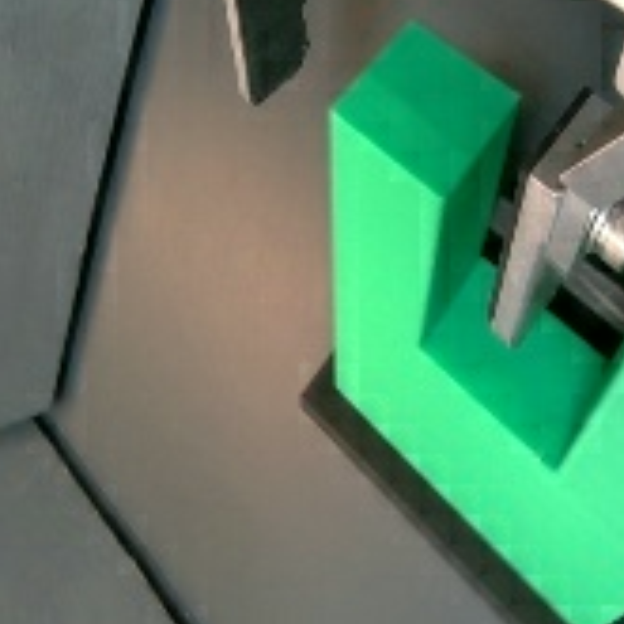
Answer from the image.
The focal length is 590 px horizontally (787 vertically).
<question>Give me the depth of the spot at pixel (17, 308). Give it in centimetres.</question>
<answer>Approx. 32.1 centimetres.</answer>
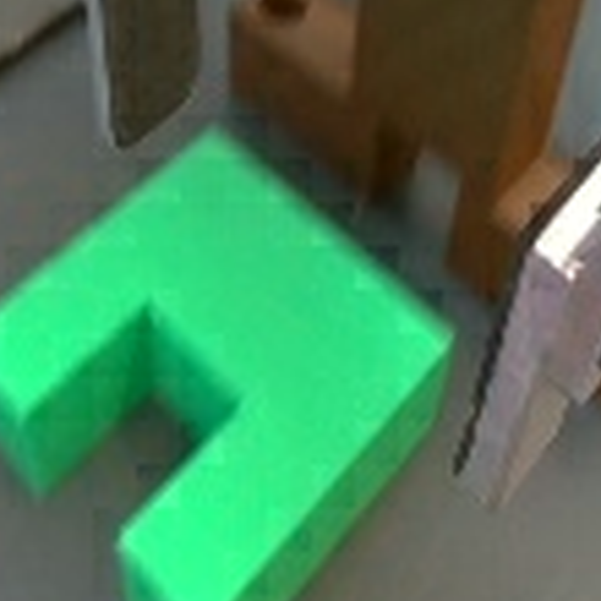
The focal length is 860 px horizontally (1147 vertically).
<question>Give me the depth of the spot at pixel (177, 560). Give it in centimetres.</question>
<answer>Approx. 20.5 centimetres.</answer>
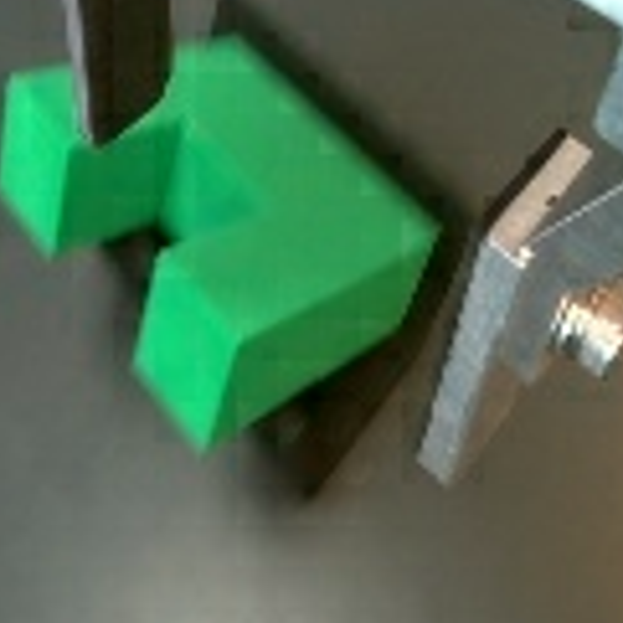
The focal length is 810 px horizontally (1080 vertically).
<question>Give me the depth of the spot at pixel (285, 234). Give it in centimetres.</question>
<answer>Approx. 23.9 centimetres.</answer>
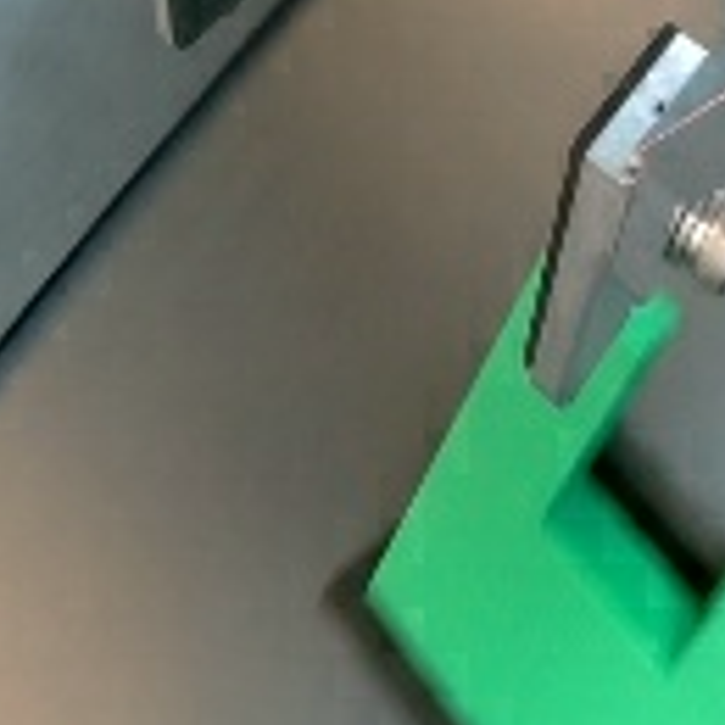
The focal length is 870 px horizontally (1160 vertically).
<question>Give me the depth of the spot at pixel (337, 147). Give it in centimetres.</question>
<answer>Approx. 33.5 centimetres.</answer>
